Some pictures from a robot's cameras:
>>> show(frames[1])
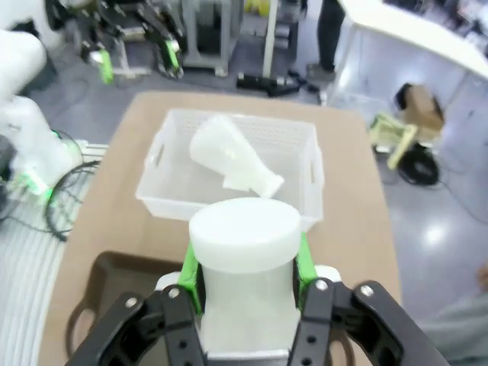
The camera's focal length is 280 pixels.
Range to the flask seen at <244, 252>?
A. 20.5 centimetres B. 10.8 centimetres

B.

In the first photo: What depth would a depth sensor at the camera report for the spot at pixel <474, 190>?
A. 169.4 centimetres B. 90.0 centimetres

A.

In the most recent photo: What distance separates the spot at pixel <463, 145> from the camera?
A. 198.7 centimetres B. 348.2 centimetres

A.

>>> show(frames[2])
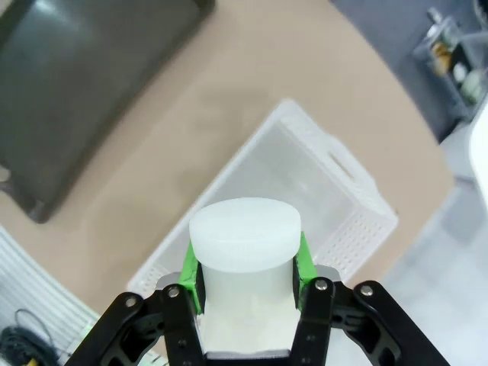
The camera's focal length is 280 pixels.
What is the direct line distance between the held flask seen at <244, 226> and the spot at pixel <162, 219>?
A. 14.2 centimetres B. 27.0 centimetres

B.

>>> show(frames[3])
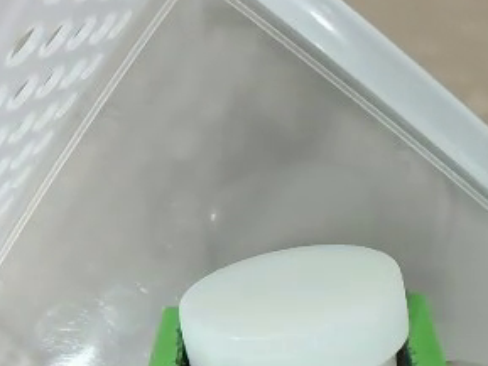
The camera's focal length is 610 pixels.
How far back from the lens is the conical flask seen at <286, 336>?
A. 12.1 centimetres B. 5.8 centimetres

A.

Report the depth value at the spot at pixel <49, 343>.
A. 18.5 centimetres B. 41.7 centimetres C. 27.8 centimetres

A.

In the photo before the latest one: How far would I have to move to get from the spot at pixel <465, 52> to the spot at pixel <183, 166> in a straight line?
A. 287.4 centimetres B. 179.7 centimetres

B.

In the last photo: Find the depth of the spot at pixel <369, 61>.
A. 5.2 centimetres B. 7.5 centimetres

B.

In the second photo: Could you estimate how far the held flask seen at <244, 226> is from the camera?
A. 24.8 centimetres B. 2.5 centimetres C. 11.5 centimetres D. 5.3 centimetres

C.

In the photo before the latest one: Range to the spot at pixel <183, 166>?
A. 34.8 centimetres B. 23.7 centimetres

A.

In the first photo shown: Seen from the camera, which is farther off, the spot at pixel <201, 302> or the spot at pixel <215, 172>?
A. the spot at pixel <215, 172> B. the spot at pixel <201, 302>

A.

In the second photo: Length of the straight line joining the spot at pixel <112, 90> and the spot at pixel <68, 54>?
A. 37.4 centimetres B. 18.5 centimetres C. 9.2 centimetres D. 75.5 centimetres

C.

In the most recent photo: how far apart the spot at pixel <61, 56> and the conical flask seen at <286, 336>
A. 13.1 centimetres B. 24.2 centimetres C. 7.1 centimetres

C.

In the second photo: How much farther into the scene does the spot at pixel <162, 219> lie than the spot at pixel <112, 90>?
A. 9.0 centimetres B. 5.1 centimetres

B.

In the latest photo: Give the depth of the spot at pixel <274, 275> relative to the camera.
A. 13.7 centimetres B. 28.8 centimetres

A.

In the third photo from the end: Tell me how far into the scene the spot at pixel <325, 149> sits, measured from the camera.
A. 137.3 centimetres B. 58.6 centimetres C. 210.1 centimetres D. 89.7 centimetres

B.

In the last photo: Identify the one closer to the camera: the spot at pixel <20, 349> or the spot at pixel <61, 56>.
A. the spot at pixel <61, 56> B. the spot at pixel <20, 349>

A.

